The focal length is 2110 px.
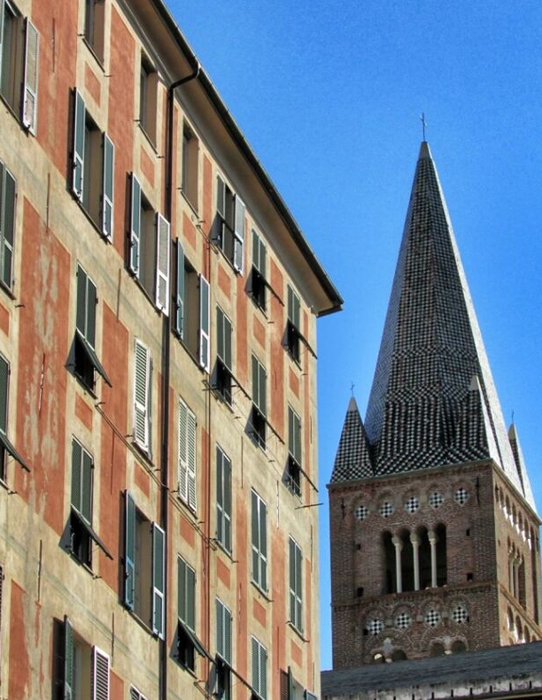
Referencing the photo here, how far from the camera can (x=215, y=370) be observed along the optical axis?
3441 centimetres

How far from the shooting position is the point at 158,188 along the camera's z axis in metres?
32.9

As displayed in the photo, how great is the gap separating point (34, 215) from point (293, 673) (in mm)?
11983

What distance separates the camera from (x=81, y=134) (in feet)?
96.6

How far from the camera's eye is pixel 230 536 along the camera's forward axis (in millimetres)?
33911

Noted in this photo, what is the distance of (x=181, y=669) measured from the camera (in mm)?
30962

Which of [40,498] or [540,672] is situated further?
[540,672]

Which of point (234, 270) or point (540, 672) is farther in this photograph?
point (540, 672)

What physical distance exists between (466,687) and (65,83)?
31917 millimetres

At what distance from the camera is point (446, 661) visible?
64.6 meters

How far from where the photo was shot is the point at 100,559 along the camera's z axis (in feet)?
92.7

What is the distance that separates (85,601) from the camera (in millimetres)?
27433

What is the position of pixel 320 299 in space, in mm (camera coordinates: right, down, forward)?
(954, -980, 40965)

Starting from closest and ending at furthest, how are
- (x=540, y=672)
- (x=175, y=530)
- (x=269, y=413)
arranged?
(x=175, y=530)
(x=269, y=413)
(x=540, y=672)

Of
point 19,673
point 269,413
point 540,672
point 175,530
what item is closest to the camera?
point 19,673

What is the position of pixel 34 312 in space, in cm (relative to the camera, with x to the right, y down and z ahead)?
(-301, -48, 2696)

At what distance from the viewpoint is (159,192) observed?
32878mm

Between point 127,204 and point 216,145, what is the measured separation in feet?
16.6

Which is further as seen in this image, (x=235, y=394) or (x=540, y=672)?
(x=540, y=672)

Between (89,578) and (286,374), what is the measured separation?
37.6ft

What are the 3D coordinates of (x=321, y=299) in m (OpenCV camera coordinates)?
(0.99, -0.98, 41.00)

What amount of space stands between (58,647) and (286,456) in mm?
11935

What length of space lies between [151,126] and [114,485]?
6599mm
